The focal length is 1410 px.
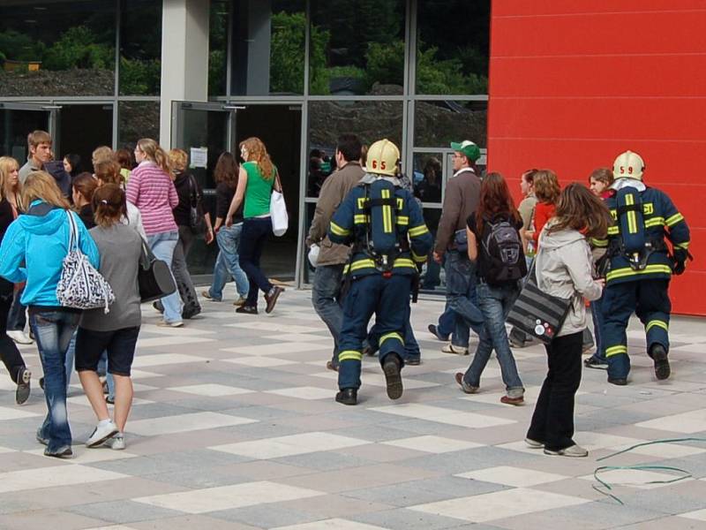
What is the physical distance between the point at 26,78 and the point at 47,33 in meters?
0.83

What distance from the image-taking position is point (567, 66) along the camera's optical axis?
16.0 meters

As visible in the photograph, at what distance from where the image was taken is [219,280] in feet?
53.9

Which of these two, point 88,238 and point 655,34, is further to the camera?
point 655,34

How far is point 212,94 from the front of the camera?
770 inches

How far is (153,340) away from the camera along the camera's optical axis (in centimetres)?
1309

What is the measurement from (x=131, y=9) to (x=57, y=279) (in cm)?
1273

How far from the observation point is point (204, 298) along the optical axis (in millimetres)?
16922

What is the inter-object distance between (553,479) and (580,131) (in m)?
8.72

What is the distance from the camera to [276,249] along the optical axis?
75.2 feet

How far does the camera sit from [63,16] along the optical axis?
2078 cm

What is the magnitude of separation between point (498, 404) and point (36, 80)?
13149 mm

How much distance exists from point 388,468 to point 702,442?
2262mm

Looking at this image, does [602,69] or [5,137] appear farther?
[5,137]

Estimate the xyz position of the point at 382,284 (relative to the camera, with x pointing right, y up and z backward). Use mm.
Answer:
(206, -138, -9852)

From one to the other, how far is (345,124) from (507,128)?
275 cm

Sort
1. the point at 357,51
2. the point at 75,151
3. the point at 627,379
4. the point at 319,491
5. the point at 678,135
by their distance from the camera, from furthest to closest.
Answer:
the point at 75,151 → the point at 357,51 → the point at 678,135 → the point at 627,379 → the point at 319,491

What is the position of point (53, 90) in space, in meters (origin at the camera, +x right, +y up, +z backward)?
(-4.49, 2.61, -21.19)

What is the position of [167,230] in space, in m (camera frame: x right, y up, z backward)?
(-1.82, 0.33, -13.82)

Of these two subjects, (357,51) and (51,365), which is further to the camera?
(357,51)

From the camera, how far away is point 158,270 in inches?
330

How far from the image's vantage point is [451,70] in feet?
57.1

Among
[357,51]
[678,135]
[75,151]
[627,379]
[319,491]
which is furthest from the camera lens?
[75,151]
